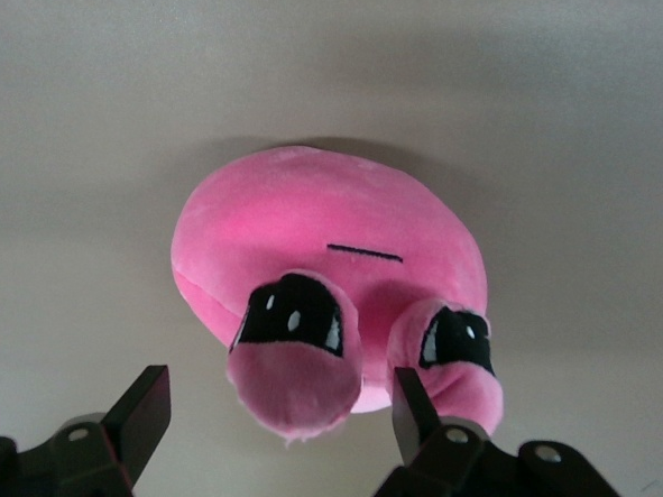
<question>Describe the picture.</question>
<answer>A pink plush toy with two bulging black-and-white eyes lies on a plain pale surface, with two black gripper jaws at the bottom edge.</answer>
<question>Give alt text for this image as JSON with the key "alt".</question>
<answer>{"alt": "Pink plush toy with bulging eyes on a plain pale surface, in front of an open black gripper"}</answer>
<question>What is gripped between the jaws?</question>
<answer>Nothing, the jaws are open.</answer>
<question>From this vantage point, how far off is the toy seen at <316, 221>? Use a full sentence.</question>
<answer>The camera is separated from the toy seen at <316, 221> by 19.5 centimeters.</answer>
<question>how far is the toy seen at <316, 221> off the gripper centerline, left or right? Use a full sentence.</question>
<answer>The left-right offset of the toy seen at <316, 221> with respect to the end effector is 1.4 centimeters right.</answer>
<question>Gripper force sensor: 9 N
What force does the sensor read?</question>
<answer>The gripper force sensor reads 9 N.</answer>
